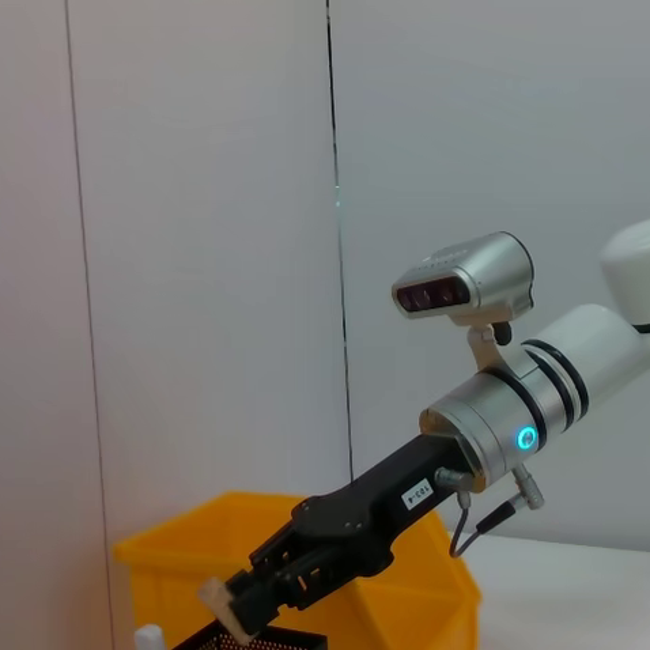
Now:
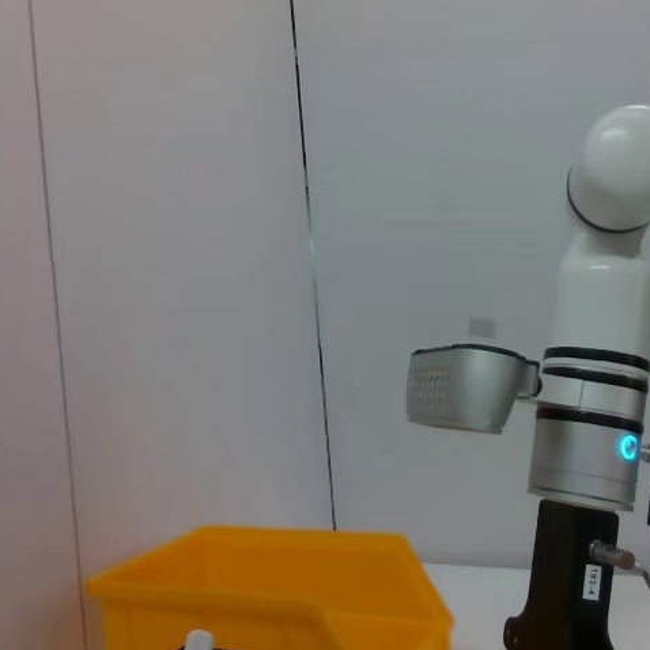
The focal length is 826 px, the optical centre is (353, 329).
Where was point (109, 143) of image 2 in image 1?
[140, 97]
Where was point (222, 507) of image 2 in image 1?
[245, 471]
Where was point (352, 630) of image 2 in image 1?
[378, 601]
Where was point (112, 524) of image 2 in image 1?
[138, 487]
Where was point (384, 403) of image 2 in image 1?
[407, 370]
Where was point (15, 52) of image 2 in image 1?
out of view
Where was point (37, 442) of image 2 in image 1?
[66, 404]
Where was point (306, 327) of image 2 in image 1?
[331, 290]
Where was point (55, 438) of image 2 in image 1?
[83, 400]
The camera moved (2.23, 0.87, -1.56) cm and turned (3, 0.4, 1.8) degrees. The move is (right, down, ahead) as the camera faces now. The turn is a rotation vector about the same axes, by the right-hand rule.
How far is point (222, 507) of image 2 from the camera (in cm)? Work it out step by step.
Match in image 1: (245, 471)
Lens distortion: small
With the camera's turn undone = (245, 471) rotated by (-3, -0.4, -1.8) degrees = (243, 520)
Parallax in x = 243 - 222 = 21 px
Pixels from centre = 243 - 353 = -110 px
Depth = (focal length × move right - pixels from centre × move ahead) / parallax = (826 × 2.23 - (-110) × (-1.56)) / 21 = (1841.98 - 171.6) / 21 = 1670.38 / 21 = 79.5 cm
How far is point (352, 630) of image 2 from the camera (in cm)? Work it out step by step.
Match in image 1: (378, 601)
Lens distortion: small
With the camera's turn undone = (378, 601) rotated by (-3, -0.4, -1.8) degrees = (382, 649)
Parallax in x = 382 - 352 = 30 px
Pixels from centre = 382 - 353 = 29 px
Depth = (focal length × move right - pixels from centre × move ahead) / parallax = (826 × 2.23 - 29 × (-1.56)) / 30 = (1841.98 - (-45.24)) / 30 = 1887.22 / 30 = 62.9 cm
